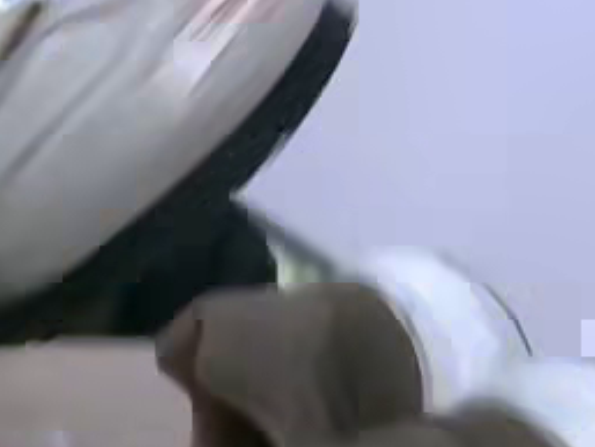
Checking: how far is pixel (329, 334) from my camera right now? 27.9 cm
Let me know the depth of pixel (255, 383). 26.6 cm
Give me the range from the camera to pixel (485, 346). 29.1 cm
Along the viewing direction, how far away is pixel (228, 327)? 27.5 cm
